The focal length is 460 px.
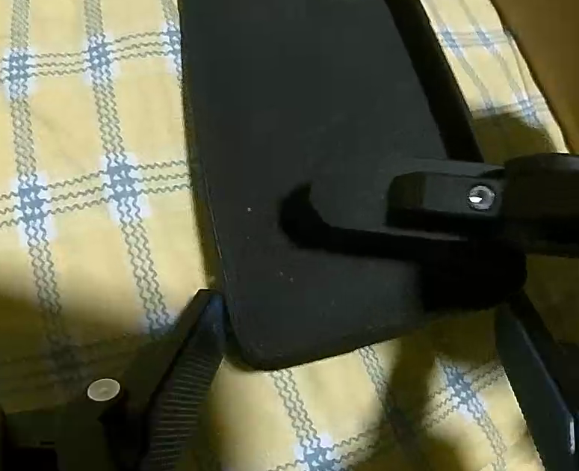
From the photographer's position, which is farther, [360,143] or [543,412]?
[360,143]

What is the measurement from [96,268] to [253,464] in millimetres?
69

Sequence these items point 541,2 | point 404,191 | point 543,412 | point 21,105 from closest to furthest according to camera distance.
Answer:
point 543,412
point 404,191
point 21,105
point 541,2

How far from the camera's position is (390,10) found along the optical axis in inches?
5.27

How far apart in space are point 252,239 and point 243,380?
0.131 ft

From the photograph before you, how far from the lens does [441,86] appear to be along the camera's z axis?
124mm

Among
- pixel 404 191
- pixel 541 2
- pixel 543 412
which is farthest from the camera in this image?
pixel 541 2

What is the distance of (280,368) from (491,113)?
0.156 meters

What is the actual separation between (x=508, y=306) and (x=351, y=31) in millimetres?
95

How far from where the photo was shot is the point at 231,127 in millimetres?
136

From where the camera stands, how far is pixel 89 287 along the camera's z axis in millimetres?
120

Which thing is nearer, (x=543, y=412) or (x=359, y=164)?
(x=543, y=412)

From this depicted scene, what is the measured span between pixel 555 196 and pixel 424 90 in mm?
64

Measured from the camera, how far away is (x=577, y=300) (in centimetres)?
17.8

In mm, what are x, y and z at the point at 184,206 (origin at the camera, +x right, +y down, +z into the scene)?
(-32, -8, 136)

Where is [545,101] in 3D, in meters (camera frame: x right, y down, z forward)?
(0.140, -0.072, 0.219)

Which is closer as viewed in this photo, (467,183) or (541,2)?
(467,183)

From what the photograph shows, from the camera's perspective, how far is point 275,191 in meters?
0.130

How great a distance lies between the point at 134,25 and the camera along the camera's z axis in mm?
146

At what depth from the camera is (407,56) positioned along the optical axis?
0.427ft

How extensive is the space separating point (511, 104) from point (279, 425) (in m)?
0.185

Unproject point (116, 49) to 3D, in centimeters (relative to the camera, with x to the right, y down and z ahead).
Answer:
(-6.1, -6.1, 14.1)

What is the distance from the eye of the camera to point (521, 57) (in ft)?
0.736
